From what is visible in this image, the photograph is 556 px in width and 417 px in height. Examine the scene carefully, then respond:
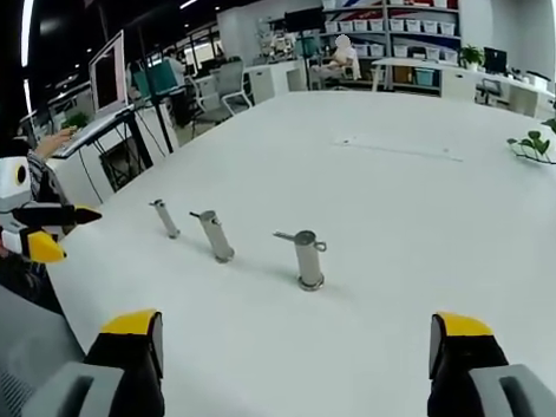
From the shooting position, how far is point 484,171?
1.137 feet

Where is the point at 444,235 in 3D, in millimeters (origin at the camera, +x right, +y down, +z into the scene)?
(206, 34, 260)

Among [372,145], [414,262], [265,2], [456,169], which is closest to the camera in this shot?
[414,262]

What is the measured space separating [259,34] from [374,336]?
20.820ft

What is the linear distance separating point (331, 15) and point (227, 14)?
2.531 m

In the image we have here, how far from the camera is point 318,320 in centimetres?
21.4

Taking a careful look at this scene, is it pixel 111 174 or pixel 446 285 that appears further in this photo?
pixel 111 174

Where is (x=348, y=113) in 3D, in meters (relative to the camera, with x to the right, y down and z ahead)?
(0.212, -0.285, 0.696)

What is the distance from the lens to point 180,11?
1.351 meters

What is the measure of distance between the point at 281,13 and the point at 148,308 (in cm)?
615.3

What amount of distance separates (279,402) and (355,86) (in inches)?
192.01

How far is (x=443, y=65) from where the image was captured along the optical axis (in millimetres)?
2067

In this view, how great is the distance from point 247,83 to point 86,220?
363.1 cm

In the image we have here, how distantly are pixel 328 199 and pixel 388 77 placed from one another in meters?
4.741

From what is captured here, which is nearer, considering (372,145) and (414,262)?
(414,262)

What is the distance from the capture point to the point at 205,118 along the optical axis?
248.3 cm

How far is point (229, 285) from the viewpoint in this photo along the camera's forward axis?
10.52 inches

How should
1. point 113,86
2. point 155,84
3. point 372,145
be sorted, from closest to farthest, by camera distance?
point 372,145
point 113,86
point 155,84

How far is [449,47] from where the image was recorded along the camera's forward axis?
3.029 m

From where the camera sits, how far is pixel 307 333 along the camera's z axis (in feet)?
0.672

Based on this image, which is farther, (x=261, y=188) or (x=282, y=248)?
(x=261, y=188)

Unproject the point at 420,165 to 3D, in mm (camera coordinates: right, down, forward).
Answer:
(258, -77, 397)

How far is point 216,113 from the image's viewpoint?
98.33 inches
